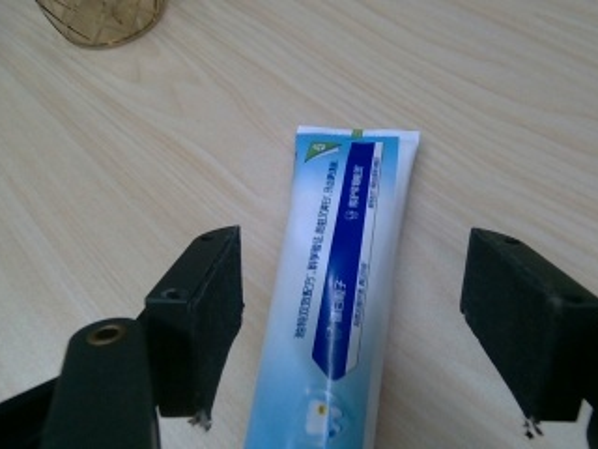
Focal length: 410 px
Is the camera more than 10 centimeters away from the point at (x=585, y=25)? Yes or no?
Yes

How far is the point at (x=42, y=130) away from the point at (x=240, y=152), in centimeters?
11.6 centimeters

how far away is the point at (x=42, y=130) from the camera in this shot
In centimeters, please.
22.9 centimeters

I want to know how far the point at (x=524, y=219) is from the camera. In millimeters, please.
174 millimeters

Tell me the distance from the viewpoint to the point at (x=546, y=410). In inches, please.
2.8 inches

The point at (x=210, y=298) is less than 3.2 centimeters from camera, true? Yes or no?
No

